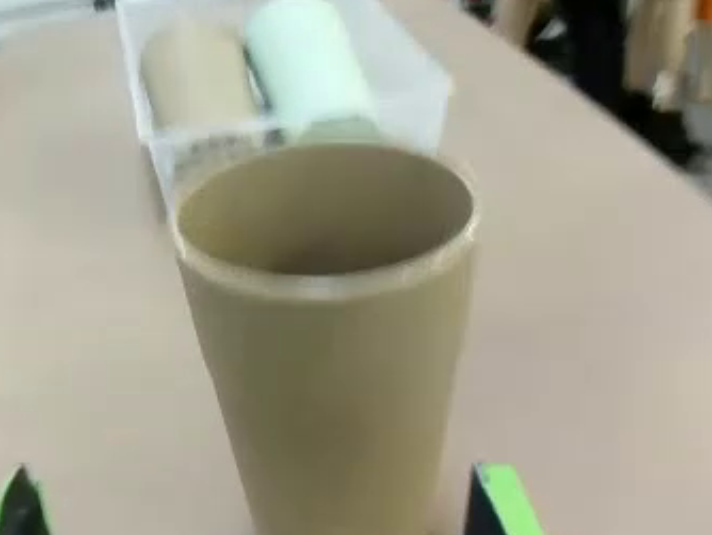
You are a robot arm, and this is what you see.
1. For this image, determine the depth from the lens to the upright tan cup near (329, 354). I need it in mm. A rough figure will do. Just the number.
187
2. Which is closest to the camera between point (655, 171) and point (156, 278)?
point (156, 278)
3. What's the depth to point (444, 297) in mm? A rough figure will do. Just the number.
192
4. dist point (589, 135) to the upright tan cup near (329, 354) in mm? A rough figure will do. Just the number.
475
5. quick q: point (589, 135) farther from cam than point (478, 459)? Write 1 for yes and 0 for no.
1
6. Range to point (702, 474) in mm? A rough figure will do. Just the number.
315
